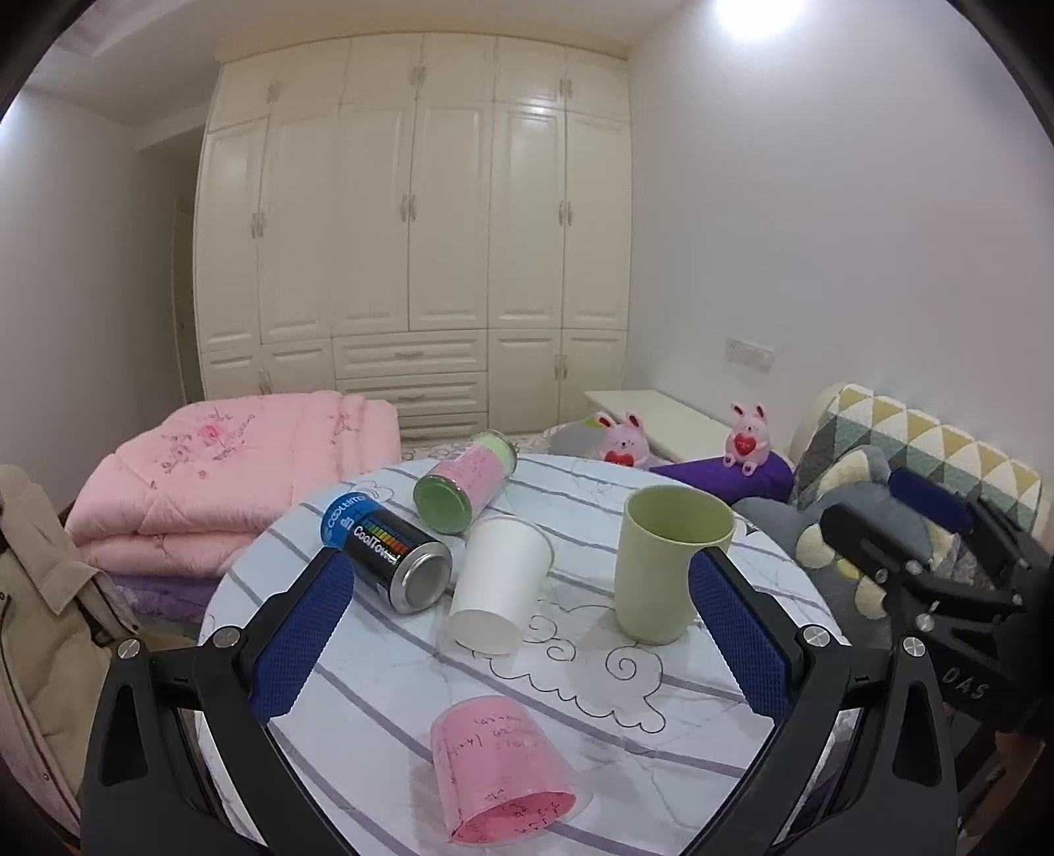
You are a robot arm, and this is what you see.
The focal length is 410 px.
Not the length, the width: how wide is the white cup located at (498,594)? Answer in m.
I'd estimate 0.057 m.
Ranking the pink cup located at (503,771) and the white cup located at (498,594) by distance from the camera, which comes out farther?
The white cup is deeper.
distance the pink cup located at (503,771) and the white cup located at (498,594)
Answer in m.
Roughly 0.130 m in a straight line.
